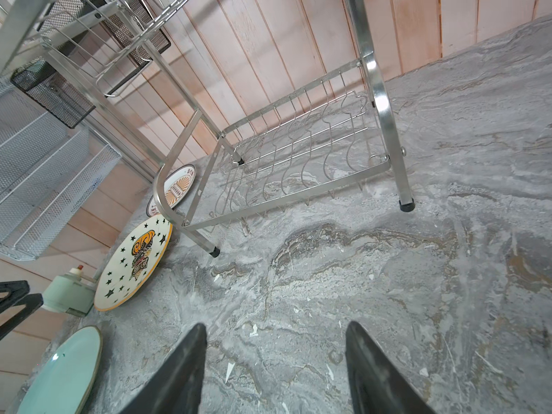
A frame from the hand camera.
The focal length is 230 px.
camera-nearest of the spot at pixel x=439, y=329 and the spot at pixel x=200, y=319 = spot at pixel x=439, y=329
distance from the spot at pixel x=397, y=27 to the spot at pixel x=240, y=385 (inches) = 22.7
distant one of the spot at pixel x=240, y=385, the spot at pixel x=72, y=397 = spot at pixel x=72, y=397
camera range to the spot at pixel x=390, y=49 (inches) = 17.3
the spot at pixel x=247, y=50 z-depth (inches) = 19.6
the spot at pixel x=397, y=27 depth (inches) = 16.3
